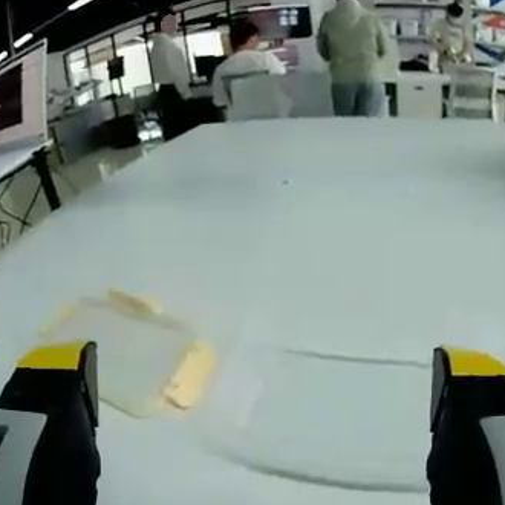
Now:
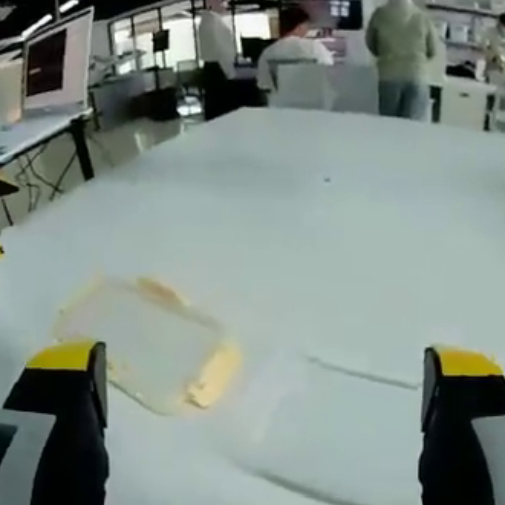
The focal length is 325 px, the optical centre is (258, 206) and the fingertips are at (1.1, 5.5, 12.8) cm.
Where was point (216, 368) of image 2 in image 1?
[190, 368]
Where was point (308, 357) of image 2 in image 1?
[280, 347]
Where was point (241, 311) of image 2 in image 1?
[210, 313]
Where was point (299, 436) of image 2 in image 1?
[280, 424]
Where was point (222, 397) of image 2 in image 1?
[200, 395]
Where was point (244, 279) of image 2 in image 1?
[211, 283]
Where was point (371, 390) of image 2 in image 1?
[349, 372]
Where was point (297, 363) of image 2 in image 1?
[270, 354]
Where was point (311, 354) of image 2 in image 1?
[283, 344]
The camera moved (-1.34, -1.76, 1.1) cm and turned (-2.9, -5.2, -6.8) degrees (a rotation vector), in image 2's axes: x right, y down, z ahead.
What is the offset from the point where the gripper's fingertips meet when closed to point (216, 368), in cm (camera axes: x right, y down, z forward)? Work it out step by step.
In image 1: (190, 368)
Lens distortion: large, but it has little effect on this depth
With the camera's turn undone = (190, 368) rotated by (2.9, 5.2, 6.8) degrees = (205, 338)
Parallax in y = 338 - 368 = -30 px
Pixels from centre = 338 - 206 = 132 px
Depth = (focal length * move down - pixels from centre * move ahead) / parallax = (325 * (-1.76) - 132 * 1.1) / (-30) = (-572 - 145.2) / (-30) = -717.2 / (-30) = 23.9 cm
Right of the camera ≈ -3.4 cm
Down from the camera ≈ 13.2 cm
Offset = (right, down, depth) - fingertips = (-3.4, 13.2, 23.9) - (1.1, 5.5, 12.8) = (-4.5, 7.7, 11.1) cm
Would closing now pinch that exact spot? no
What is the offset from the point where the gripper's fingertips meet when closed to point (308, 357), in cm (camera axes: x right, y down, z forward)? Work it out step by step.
In image 1: (280, 347)
Lens distortion: too large to triangulate
Depth ≈ 25.3 cm
Right of the camera ≈ 4.3 cm
Down from the camera ≈ 12.8 cm
Offset = (right, down, depth) - fingertips = (4.3, 12.8, 25.3) - (1.1, 5.5, 12.8) = (3.2, 7.3, 12.5) cm
Would closing now pinch that exact spot? no
